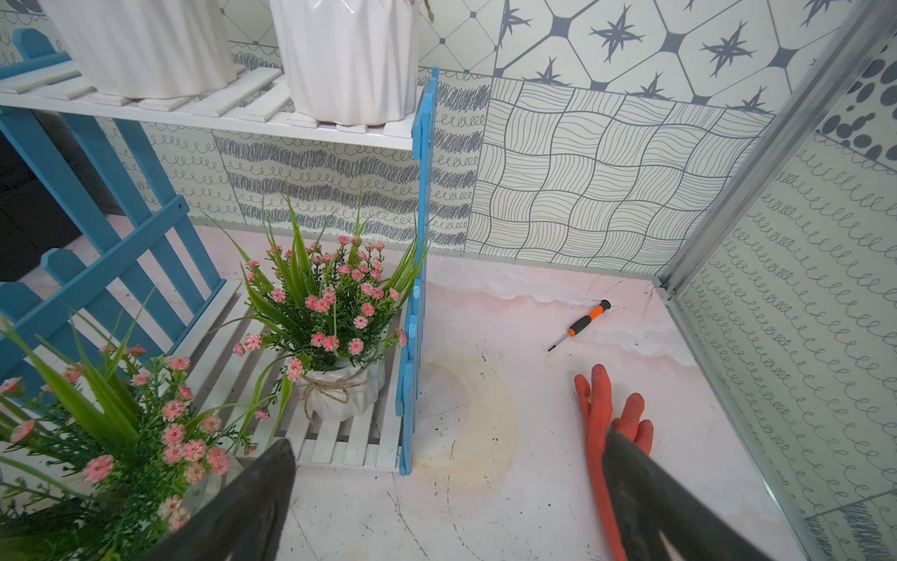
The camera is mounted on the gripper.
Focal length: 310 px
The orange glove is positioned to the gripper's right.
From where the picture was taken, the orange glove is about 35.1 cm away.
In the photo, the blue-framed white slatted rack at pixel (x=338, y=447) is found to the left of the gripper.
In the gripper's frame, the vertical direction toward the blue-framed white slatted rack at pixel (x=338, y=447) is down.
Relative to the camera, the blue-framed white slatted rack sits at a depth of 31.5 cm.
